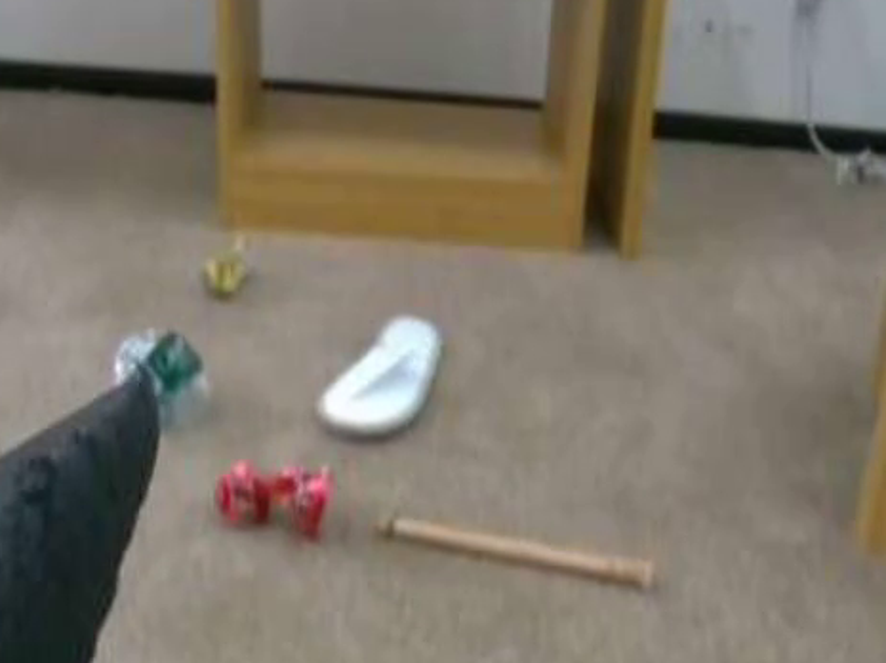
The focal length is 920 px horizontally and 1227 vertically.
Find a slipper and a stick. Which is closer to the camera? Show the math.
Slipper: pixel (380, 397), depth ≈ 103.9 cm
Stick: pixel (456, 540), depth ≈ 88.7 cm
Compare the depths: 88.7 < 103.9
Closer to the camera: stick
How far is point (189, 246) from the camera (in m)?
1.41
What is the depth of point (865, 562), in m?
0.93
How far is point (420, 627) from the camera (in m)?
0.80
